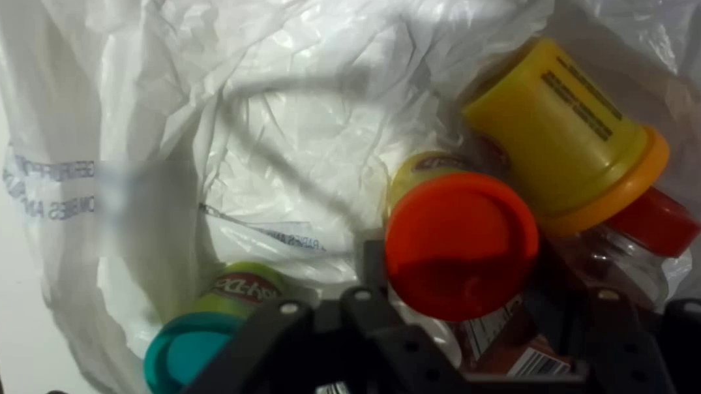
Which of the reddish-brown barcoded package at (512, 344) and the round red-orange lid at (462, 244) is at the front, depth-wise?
The round red-orange lid.

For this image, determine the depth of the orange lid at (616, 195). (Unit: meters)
0.147m.

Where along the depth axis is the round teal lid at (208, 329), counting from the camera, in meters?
0.174m.

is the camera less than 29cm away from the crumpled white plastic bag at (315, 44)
Yep.

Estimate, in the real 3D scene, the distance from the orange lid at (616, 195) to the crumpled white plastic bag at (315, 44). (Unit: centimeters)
11.6cm.

